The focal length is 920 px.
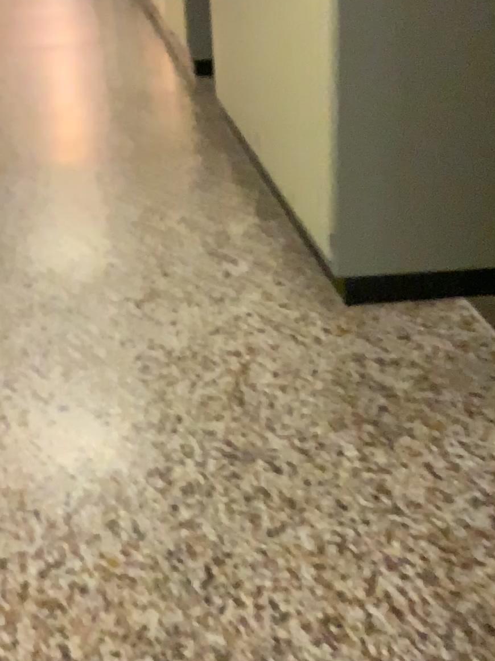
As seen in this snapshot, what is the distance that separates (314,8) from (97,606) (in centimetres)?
175

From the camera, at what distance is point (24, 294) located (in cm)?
312

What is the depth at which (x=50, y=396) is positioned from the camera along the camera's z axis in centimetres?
250

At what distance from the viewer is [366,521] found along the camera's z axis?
195cm

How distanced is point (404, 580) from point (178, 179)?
269 cm

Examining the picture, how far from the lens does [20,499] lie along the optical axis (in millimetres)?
2099

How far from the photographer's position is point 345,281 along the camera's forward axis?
2.85 meters

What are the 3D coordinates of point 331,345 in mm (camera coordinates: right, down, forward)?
(246, 45, 2666)

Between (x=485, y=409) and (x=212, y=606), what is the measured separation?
3.10ft

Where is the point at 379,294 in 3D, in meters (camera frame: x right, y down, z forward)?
(0.41, -0.11, 2.88)

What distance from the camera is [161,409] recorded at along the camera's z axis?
94.8 inches

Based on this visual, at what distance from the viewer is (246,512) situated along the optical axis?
2.00 metres

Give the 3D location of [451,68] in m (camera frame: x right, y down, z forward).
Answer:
(0.56, -0.72, 2.55)

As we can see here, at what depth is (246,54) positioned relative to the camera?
3.85 meters

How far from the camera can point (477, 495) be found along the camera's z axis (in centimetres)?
202

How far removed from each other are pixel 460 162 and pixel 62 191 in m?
2.00

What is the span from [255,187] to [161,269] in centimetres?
86
